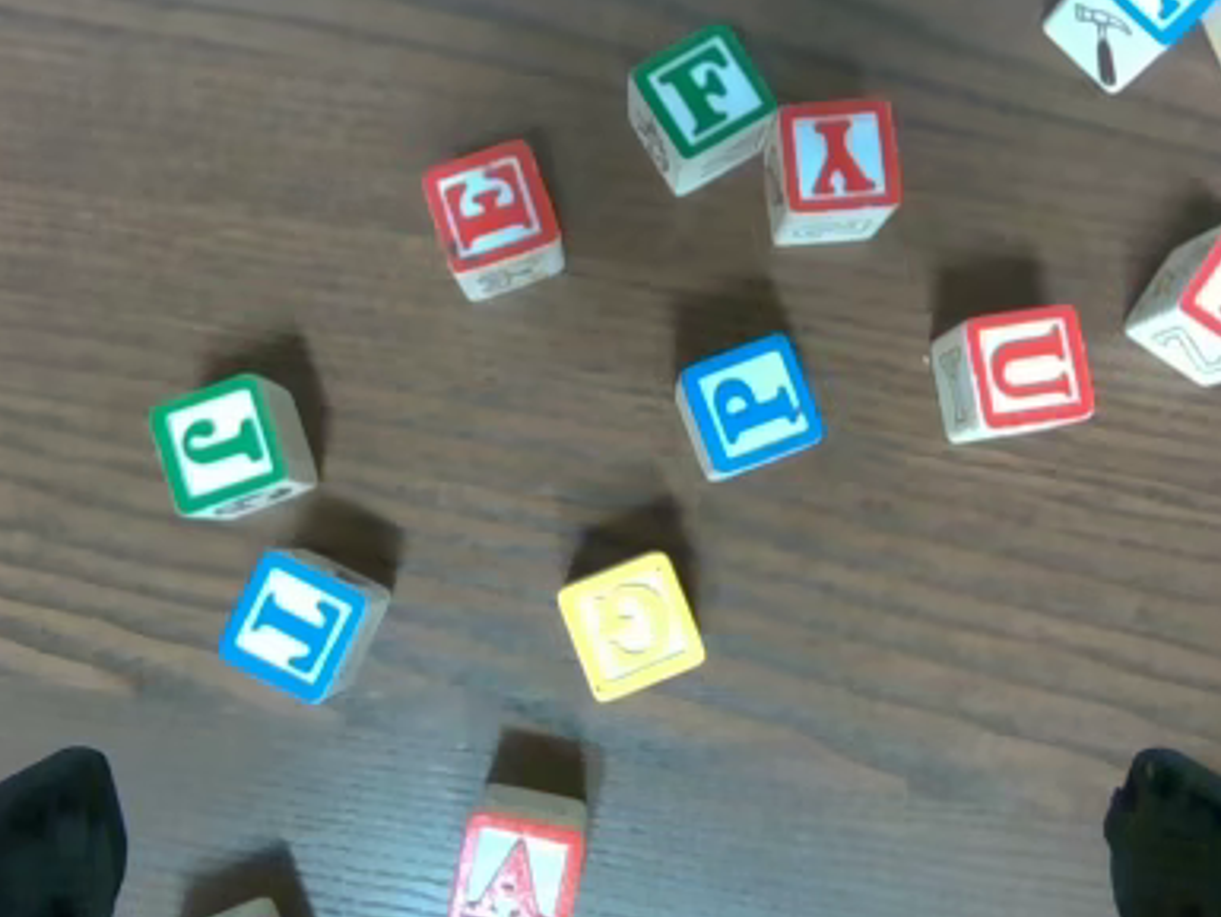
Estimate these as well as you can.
gripper aperture needed for the blue-framed cube at (x=743, y=391)? [mm] About 33mm.
the yellow cube at (x=623, y=604) how wide
[mm] Just about 30mm.
Can I get the width of the red-framed cube at (x=483, y=188)? [mm] Around 31mm, I'd say.
How far from the camera would you say the yellow cube at (x=623, y=604) is? [mm] The depth is 261mm.
